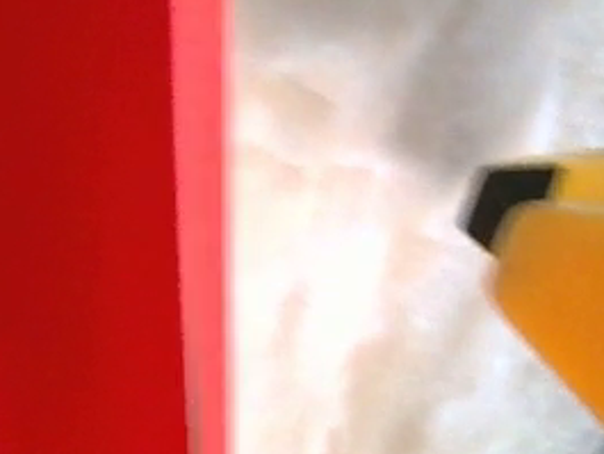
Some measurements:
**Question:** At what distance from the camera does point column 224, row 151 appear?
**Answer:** Its depth is about 14.7 centimetres.

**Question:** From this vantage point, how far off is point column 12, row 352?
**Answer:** Its depth is about 10.9 centimetres.

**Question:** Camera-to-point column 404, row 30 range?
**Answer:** Looks like 19.1 centimetres.

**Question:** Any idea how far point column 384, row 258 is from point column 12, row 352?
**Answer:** ~11.3 centimetres

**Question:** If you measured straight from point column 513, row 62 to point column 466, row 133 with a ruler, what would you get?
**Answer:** Close to 3.1 centimetres.

